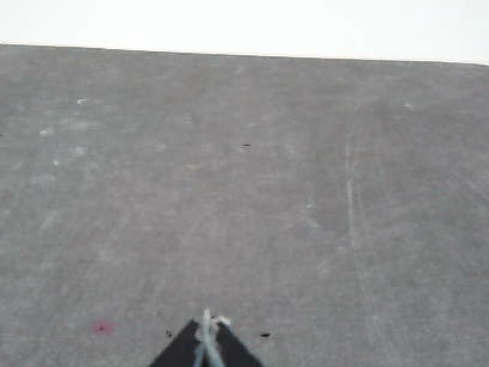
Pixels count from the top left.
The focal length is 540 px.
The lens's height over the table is 21.1 cm.
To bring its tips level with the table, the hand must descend 11.4 cm.
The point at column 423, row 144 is 0.0 cm above the table.
